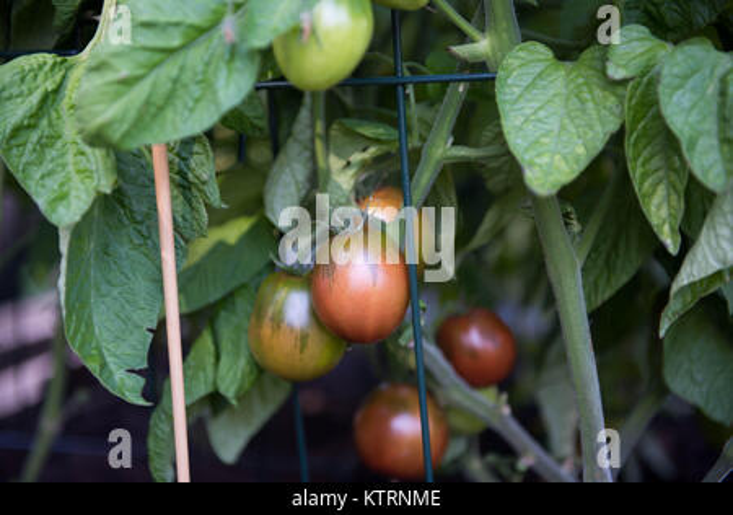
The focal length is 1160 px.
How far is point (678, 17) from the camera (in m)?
0.665
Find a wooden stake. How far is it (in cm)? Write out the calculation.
Position in the image: (173, 308)
Edge pixels: (160, 145), (183, 481)
Span in pixels = √((183 − 160)² + (481 − 145)²) = 337 px
True span ≈ 16.9 cm
Depth = focal length × true span ÷ span in pixels = 1160 × 16.9 ÷ 337 = 58.2 cm
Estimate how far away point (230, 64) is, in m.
0.537
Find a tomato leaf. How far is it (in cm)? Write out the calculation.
Position in the image: (127, 266)
Edge pixels: (95, 374), (176, 145)
Span in pixels = √((176 − 95)² + (374 − 145)²) = 243 px
True span ≈ 12.7 cm
Depth = focal length × true span ÷ span in pixels = 1160 × 12.7 ÷ 243 = 60.6 cm
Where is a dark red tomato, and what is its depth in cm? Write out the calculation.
Position in the image: (362, 289)
Edge pixels: (357, 343), (365, 230)
Span in pixels = √((365 − 357)² + (343 − 230)²) = 113 px
True span ≈ 6.1 cm
Depth = focal length × true span ÷ span in pixels = 1160 × 6.1 ÷ 113 = 62.6 cm
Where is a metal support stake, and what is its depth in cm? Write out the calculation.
Position in the image: (412, 255)
Edge pixels: (393, 10), (429, 479)
Span in pixels = √((429 − 393)² + (479 − 10)²) = 470 px
True span ≈ 26.1 cm
Depth = focal length × true span ÷ span in pixels = 1160 × 26.1 ÷ 470 = 64.4 cm
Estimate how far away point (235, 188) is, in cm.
78.9
